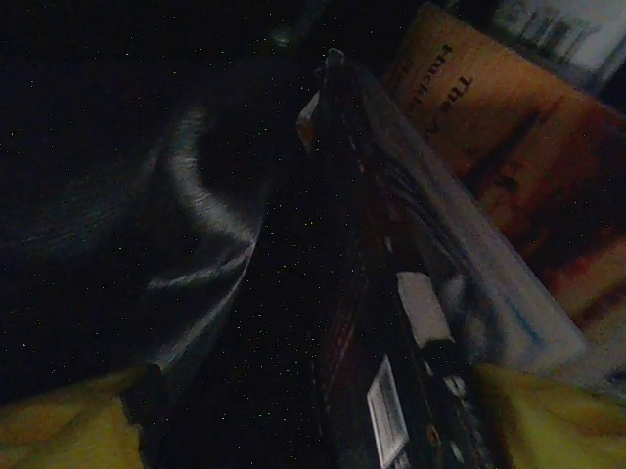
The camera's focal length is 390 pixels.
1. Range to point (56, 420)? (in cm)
Around 7.0 centimeters.
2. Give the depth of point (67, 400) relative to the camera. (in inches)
Approximately 2.9 inches.
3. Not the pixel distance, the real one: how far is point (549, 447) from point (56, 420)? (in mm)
Just about 87 millimeters.
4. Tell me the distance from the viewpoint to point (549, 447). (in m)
0.064 meters, roughly.
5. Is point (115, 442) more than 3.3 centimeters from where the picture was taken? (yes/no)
Yes
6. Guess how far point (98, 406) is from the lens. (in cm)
It's 7.1 centimeters away.
